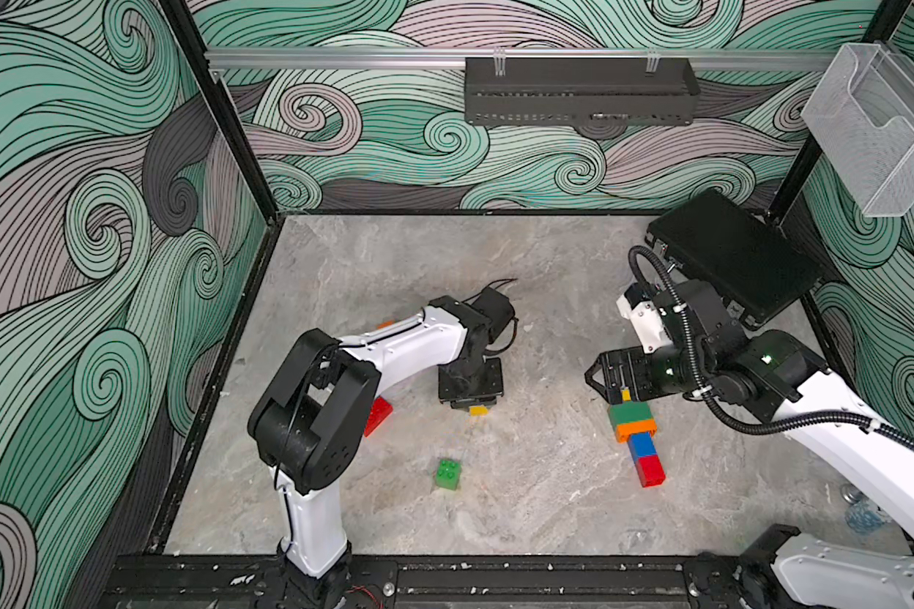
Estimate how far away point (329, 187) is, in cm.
122.4
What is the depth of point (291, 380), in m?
0.511
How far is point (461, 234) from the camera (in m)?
1.205
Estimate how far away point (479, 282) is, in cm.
111.6
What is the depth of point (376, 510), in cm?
82.3
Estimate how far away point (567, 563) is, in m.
0.781
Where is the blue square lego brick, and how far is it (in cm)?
(641, 443), 87.3 cm
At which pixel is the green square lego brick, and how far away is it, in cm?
(448, 471), 82.4 cm
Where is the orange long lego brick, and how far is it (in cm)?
(622, 432), 88.2 cm
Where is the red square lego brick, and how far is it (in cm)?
(651, 474), 83.3 cm
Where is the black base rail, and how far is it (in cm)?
(614, 585), 76.1 cm
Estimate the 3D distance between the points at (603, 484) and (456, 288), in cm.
46.7
